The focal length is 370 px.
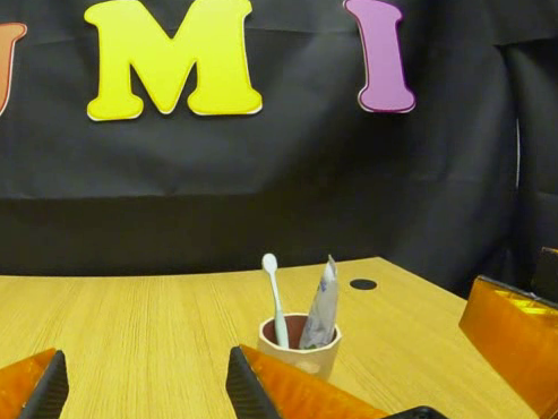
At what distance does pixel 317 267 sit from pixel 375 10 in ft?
1.865

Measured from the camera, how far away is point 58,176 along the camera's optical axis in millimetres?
490

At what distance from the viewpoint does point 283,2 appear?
0.554 metres

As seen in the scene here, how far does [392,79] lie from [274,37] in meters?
0.239

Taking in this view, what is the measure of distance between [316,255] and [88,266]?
0.399 metres

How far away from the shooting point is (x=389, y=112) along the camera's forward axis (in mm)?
646

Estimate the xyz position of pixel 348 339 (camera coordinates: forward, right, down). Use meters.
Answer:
(0.409, 0.093, 0.171)

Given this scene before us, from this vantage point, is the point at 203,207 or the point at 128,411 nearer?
the point at 128,411

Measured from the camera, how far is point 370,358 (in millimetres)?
365

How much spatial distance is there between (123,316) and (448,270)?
68.1 cm

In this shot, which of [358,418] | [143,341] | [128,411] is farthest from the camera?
[143,341]

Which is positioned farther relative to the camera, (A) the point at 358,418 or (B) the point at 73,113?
(B) the point at 73,113

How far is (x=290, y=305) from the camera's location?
1.650 feet

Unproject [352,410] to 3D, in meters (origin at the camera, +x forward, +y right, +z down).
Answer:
(0.092, 0.028, 0.065)

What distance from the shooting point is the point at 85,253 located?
528mm

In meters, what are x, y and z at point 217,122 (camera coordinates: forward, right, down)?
(0.555, -0.092, -0.156)

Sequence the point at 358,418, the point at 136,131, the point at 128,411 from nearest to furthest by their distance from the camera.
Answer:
the point at 358,418, the point at 128,411, the point at 136,131

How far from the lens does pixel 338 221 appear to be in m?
0.653

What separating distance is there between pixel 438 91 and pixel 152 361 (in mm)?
734

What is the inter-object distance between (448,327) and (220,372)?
0.318 metres

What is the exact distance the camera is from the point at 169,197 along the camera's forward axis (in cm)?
55.6

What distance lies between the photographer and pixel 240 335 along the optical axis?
0.397m
